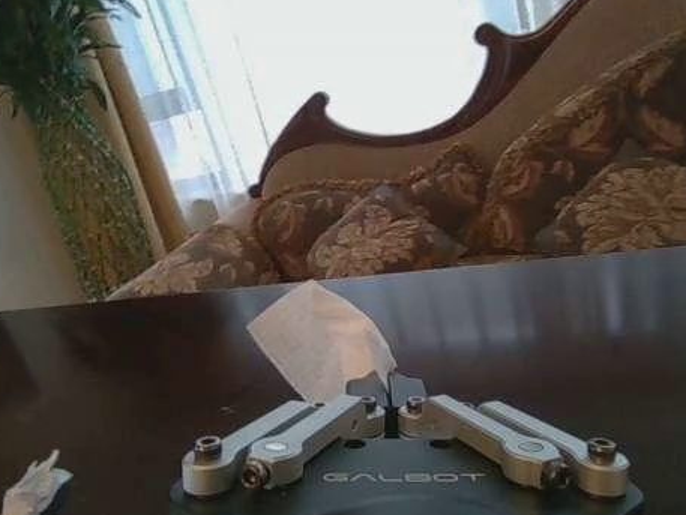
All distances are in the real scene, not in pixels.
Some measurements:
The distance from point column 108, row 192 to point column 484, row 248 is 1.44 metres.
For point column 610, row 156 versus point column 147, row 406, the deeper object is point column 610, row 156.
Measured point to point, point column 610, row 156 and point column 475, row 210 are 0.37 metres apart.
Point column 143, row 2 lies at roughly 2.57 metres from the camera.
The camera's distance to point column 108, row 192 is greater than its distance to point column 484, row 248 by 0.68 metres.
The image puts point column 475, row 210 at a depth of 1.58 metres.
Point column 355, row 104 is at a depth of 2.43 metres.
